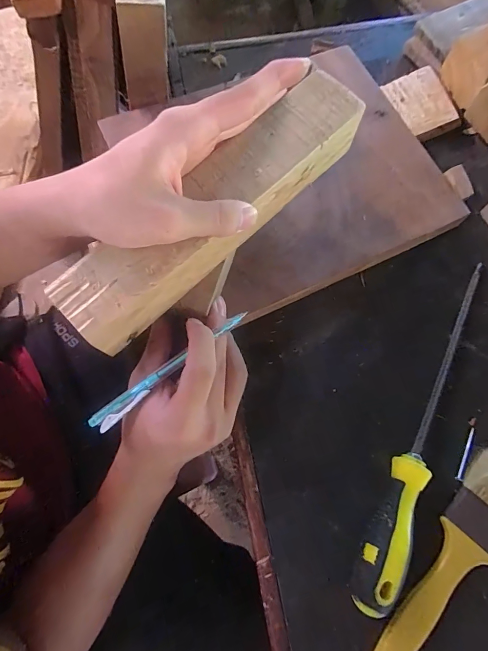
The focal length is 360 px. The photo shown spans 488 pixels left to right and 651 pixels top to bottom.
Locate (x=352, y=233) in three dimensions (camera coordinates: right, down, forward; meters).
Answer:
(0.093, -0.080, 0.315)

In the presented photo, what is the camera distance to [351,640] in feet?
0.83

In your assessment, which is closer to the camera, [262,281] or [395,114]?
[262,281]

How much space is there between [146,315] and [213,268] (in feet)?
0.20

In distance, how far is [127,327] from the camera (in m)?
0.23

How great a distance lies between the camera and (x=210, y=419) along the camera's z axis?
244mm

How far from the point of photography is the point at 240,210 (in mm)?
222

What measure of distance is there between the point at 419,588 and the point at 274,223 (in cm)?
29.3

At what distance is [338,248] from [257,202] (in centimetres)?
10.3

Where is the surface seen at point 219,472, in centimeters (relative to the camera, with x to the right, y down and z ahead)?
(-6.4, 38.2, 94.2)

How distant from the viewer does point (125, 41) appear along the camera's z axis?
29.9 centimetres

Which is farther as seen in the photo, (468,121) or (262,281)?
(468,121)

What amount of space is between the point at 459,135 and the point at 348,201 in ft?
0.54

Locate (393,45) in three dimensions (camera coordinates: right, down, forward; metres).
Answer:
(0.164, -0.307, 0.402)

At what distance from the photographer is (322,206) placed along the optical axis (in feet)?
1.05

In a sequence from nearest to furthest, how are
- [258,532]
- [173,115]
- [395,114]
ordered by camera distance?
1. [173,115]
2. [258,532]
3. [395,114]

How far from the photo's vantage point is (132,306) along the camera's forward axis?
21.7cm

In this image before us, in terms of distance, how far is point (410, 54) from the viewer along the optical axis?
1.290 ft

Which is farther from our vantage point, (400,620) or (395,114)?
(395,114)

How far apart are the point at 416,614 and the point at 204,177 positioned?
0.33 meters

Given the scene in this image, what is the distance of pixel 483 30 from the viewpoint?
34.9 centimetres

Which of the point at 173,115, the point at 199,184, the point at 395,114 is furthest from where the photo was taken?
the point at 395,114

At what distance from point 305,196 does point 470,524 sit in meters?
0.28
